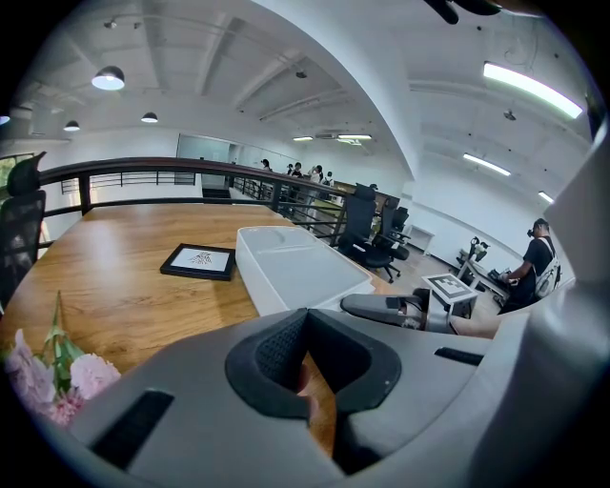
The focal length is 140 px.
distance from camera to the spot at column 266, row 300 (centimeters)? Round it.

20 cm

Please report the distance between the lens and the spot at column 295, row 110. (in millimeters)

3697 mm

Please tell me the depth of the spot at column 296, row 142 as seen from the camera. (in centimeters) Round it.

590 cm

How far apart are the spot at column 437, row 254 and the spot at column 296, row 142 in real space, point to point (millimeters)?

7177 mm

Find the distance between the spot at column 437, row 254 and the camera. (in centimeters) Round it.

371 cm

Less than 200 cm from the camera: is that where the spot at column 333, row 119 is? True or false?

False

